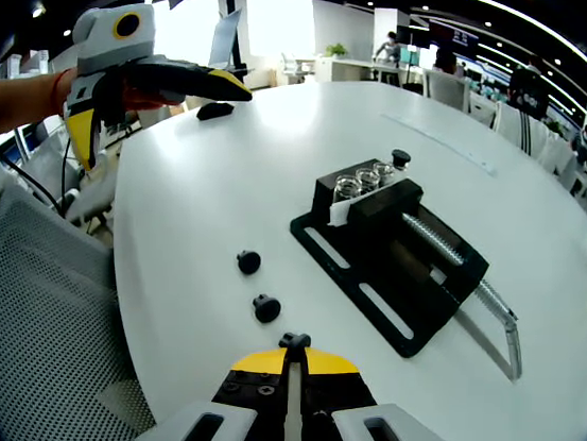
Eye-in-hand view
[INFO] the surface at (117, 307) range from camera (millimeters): 159
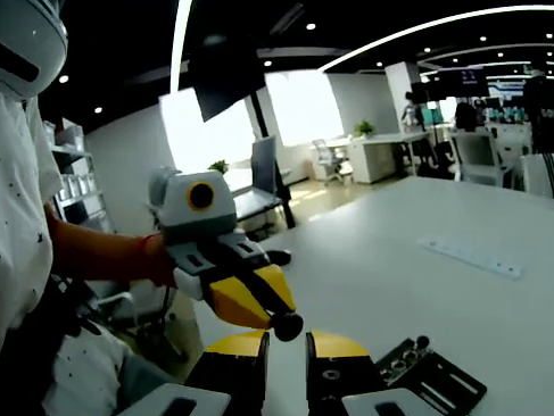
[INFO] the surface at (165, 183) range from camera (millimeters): 212
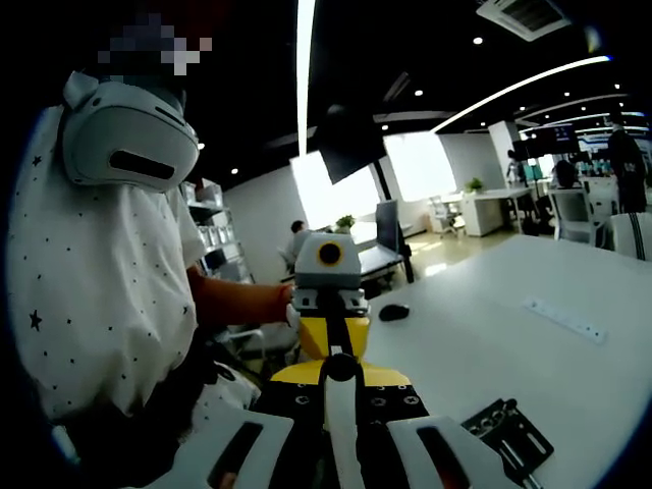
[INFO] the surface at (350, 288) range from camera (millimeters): 244
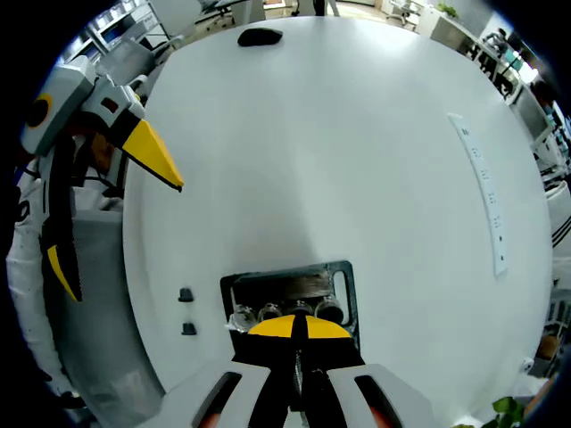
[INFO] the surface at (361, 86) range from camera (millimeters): 221
